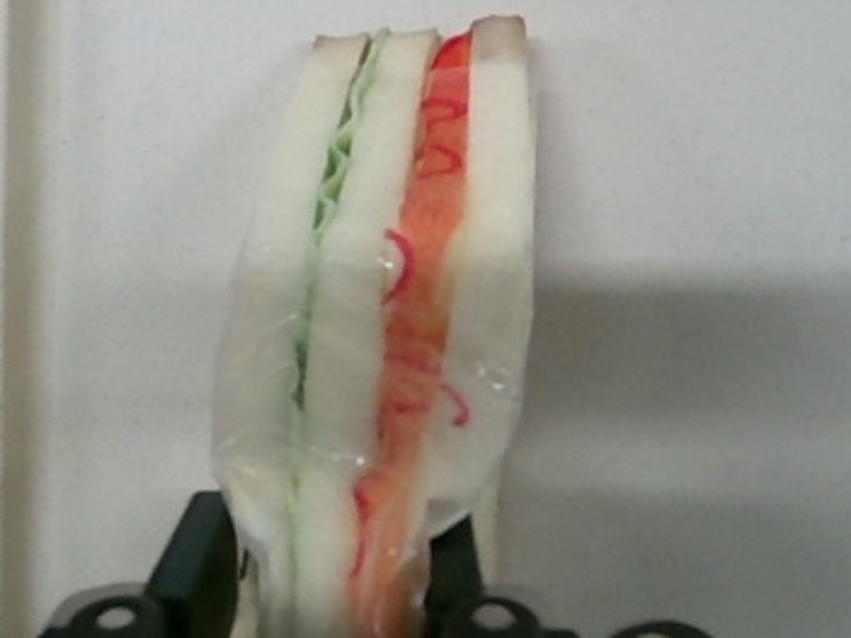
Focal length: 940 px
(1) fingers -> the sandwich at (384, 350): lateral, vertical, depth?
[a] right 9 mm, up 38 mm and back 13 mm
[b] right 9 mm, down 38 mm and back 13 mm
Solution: a
